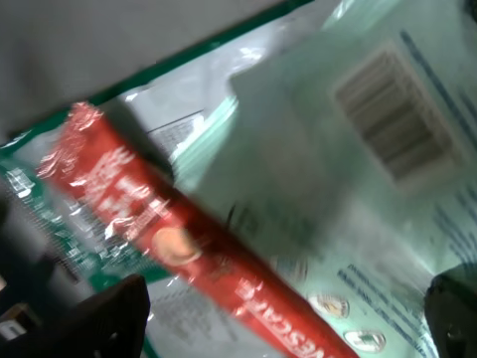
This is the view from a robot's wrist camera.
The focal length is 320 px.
- After a left-right flip of the picture, where would the red packet at pixel (x=109, y=167) sit relative to the teal packet at pixel (x=434, y=192): right or left?
- Right.
- If a line-scan sensor read this frame column by column starting from the left edge, which would it capture first, the teal packet at pixel (x=434, y=192) or the red packet at pixel (x=109, y=167)?
- The red packet.
